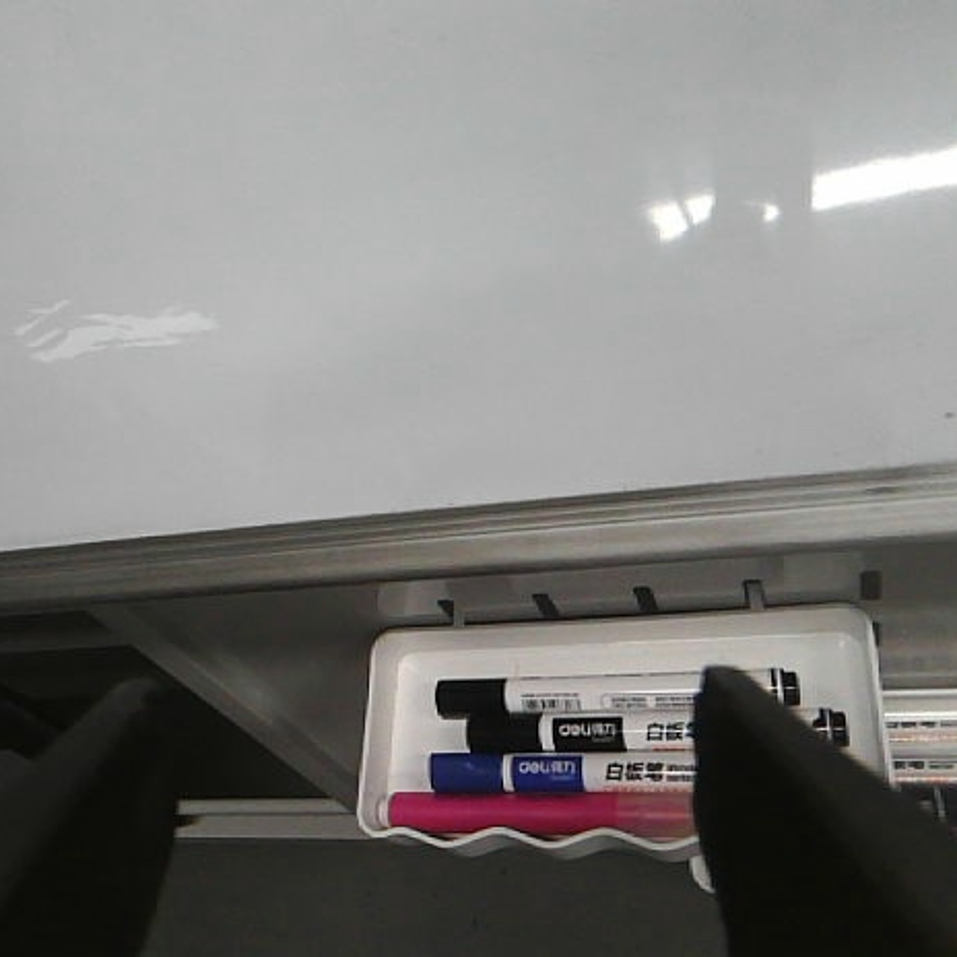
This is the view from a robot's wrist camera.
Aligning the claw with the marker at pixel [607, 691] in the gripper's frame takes 7 centimeters right and 15 centimeters down.
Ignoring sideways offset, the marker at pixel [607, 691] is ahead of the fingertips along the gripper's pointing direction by 25 centimeters.
